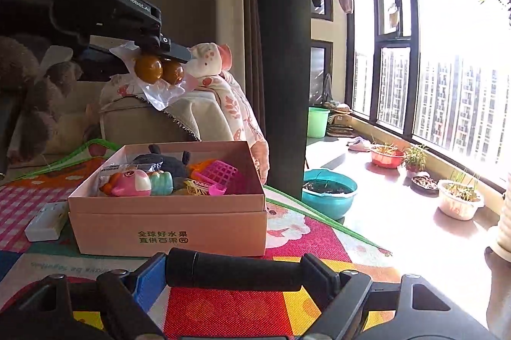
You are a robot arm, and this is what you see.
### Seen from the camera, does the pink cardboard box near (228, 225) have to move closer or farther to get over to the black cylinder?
closer

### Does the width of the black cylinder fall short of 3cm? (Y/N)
Y

